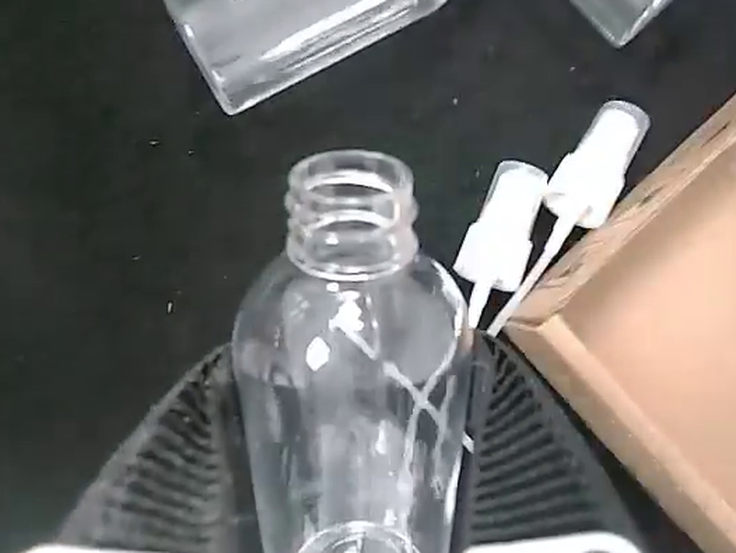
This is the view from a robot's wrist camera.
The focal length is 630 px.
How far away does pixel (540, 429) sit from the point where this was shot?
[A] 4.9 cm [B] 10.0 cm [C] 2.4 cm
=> B
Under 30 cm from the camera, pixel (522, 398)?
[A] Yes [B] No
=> A
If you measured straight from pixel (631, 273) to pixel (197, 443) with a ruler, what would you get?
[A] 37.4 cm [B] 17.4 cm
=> B
